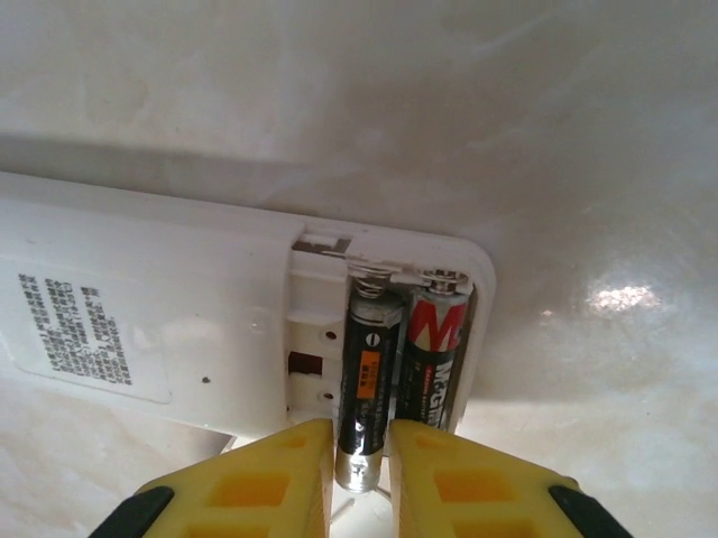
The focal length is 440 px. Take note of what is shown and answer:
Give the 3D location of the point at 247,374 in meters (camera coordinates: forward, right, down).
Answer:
(0.086, -0.022, 0.020)

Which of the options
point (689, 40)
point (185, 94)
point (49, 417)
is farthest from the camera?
point (49, 417)

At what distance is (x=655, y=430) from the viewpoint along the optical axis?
0.091 meters

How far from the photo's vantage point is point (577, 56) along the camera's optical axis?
0.213 feet

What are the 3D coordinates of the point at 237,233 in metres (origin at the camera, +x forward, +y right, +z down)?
(0.076, -0.021, -0.007)

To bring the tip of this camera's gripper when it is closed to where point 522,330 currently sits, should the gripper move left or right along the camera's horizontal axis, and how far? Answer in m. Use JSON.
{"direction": "right", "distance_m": 0.032}

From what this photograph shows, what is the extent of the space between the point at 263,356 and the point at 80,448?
0.357ft

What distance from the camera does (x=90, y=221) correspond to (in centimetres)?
8.1

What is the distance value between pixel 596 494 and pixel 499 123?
0.294 feet

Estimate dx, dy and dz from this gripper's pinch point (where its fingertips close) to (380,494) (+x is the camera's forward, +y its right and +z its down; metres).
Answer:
(0.027, 0.005, 0.025)

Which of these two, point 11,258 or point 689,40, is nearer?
point 689,40

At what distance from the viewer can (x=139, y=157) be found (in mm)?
90

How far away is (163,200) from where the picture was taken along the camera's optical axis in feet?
0.291

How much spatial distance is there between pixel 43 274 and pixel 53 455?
0.103 m

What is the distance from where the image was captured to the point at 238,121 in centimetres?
8.2

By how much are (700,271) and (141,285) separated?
0.099m

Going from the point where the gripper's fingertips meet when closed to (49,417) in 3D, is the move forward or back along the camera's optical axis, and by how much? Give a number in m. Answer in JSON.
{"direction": "forward", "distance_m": 0.050}

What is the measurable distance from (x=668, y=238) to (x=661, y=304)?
0.51 inches

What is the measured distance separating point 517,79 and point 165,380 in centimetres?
8.8

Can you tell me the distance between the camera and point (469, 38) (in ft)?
0.220

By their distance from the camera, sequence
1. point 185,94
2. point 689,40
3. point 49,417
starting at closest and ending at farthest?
point 689,40 < point 185,94 < point 49,417

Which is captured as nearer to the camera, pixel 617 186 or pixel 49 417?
pixel 617 186

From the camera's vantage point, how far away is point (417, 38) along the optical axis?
69 millimetres

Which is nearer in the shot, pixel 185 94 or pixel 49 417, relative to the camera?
pixel 185 94

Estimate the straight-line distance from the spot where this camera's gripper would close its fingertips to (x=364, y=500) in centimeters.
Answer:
4.2

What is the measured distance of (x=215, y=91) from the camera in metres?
0.080

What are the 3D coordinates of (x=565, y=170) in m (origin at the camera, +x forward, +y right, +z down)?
(0.072, 0.034, -0.017)
